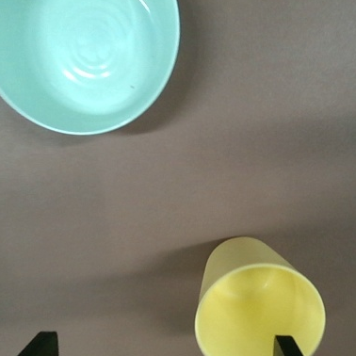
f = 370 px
I need to know whether the cup at (x=259, y=319) is less than 20 centimeters from the hand's fingertips.
Answer:
Yes.
How big is the gap between the gripper tips and the bowl at (x=73, y=52)?
Answer:
Distance is 20.8 centimeters.
